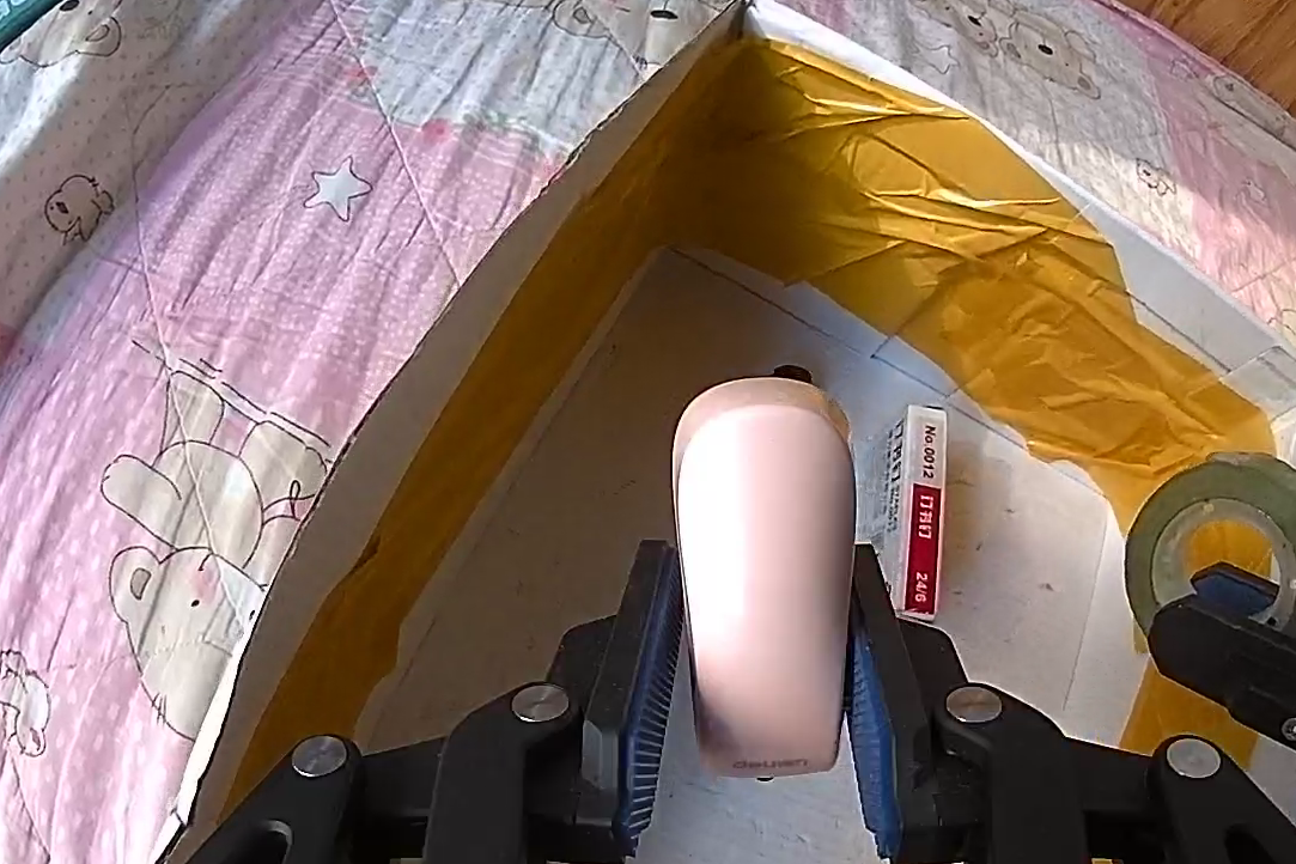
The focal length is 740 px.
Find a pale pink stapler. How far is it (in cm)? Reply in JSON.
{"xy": [765, 467], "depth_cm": 9.3}
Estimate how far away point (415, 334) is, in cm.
23.7
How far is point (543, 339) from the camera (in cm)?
18.5
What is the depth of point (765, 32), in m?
0.181
